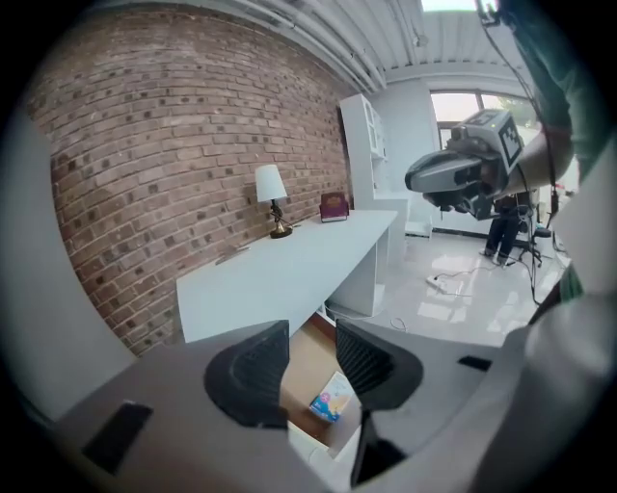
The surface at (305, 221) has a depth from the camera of 1.002 m.
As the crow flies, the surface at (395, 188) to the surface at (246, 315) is 2.602 m.
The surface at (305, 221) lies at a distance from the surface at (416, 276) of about 1.222 m.
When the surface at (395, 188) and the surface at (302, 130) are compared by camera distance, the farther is the surface at (395, 188).
